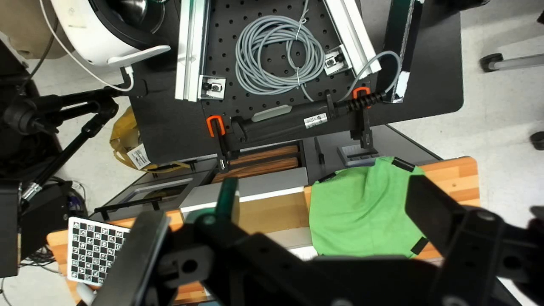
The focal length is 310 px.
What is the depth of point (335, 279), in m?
0.084
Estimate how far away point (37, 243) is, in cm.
136.8
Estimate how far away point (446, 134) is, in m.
1.278
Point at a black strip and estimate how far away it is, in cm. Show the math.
Pixel: (399, 162)
Endpoints: (393, 160), (413, 169)
Size in pixels = sqrt((413 - 393)^2 + (169 - 160)^2) = 22 px
Actual size: about 5.1 cm
Distance = focal length * actual size / size in pixels = 310 * 5.1 / 22 = 71.9 cm
